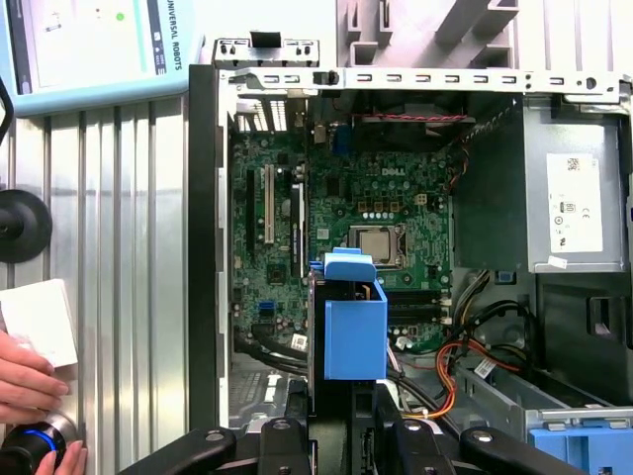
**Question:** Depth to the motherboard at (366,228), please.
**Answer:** around 0.437 m

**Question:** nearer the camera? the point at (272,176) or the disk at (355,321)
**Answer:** the disk at (355,321)

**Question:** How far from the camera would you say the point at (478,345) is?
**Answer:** around 0.405 m

